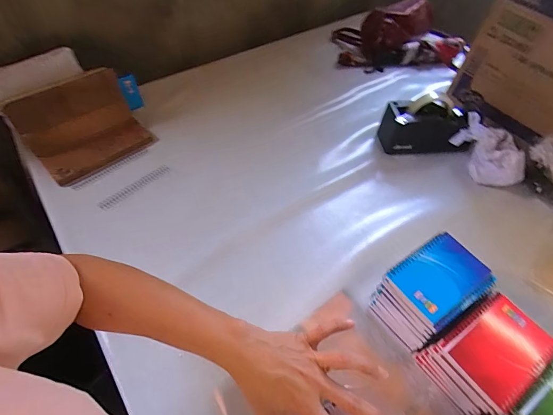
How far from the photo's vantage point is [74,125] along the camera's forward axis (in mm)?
666

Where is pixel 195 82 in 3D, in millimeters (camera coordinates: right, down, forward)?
(-208, -322, 830)

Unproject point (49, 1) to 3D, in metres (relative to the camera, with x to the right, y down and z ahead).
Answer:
(-0.547, -0.496, 0.775)

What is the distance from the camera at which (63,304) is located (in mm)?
291

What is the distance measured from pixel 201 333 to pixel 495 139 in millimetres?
631

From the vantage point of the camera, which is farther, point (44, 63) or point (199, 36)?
point (199, 36)

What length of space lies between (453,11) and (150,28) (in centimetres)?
125.3

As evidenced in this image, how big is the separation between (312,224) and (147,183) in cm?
33.6

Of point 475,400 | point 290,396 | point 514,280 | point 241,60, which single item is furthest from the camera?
point 241,60

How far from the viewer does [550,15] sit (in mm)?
591

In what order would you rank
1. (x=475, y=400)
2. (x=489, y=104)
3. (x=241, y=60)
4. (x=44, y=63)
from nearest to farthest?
(x=475, y=400)
(x=44, y=63)
(x=489, y=104)
(x=241, y=60)

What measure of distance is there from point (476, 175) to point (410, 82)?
343mm

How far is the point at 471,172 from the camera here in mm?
663

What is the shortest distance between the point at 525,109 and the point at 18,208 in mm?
1215

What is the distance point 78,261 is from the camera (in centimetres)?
33.8

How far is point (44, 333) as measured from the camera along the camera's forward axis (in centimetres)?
28.0

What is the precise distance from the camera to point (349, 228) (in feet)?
1.92

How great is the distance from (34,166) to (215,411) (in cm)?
54.6

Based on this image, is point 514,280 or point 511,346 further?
point 514,280

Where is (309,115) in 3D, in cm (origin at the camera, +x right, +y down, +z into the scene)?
(8.0, -22.3, 77.6)

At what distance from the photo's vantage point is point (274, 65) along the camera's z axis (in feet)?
2.84

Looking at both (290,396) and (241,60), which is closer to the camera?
(290,396)

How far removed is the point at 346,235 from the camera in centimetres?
58.2
